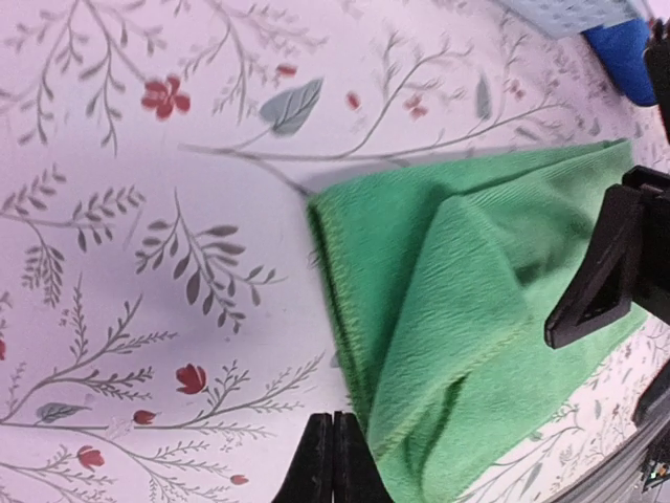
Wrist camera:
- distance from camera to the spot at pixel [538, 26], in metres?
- 0.197 metres
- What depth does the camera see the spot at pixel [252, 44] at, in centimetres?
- 12.8 centimetres
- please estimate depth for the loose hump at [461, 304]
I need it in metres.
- 0.123 metres
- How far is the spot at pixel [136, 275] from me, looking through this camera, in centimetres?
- 11.2 centimetres
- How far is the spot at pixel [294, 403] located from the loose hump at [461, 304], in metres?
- 0.076 metres
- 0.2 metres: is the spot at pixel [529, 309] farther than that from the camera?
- no
